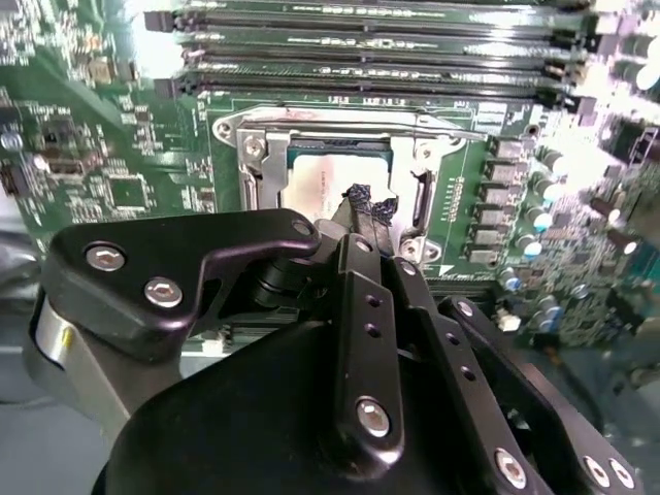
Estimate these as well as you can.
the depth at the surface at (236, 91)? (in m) 0.156 m.
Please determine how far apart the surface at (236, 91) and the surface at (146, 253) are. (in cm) Just about 9.9 cm.
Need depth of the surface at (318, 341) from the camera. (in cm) It's roughly 8.3 cm from the lens.
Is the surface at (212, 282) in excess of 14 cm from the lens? No
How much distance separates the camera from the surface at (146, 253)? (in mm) I'd say 77 mm.
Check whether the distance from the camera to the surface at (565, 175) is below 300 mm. Yes
